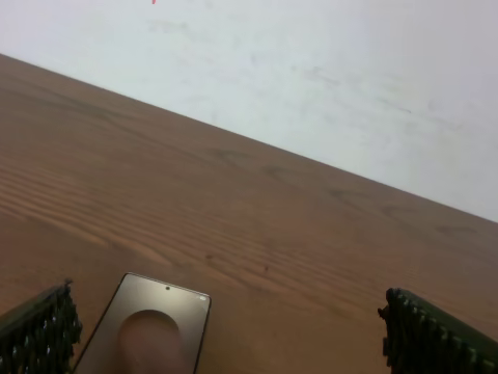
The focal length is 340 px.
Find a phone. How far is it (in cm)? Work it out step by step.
Pixel: (155, 305)
Opposite edges: (99, 321), (200, 351)
Span in the image = √((200 - 99)² + (351 - 321)²) = 105 px
Actual span ≈ 7.7 cm
Distance from the camera = focal length × actual span / span in the image = 340 × 7.7 / 105 = 24.9 cm
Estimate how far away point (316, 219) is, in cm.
46.3
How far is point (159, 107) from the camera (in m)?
0.609
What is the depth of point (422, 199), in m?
0.641
